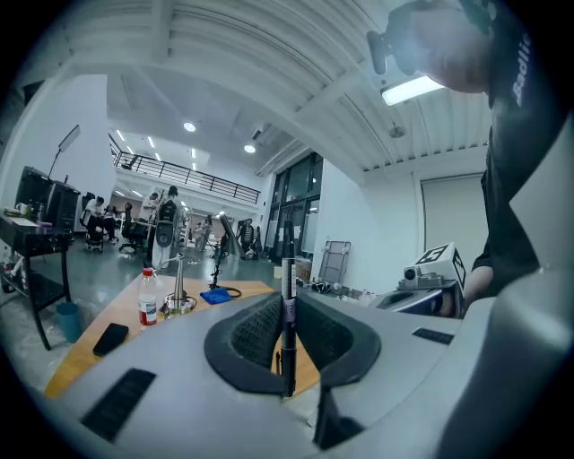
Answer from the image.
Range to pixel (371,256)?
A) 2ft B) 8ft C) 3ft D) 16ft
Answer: B) 8ft
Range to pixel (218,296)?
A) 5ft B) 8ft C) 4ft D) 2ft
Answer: D) 2ft
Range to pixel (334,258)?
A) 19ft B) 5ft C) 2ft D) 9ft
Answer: D) 9ft
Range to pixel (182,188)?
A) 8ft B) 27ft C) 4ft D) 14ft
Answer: D) 14ft
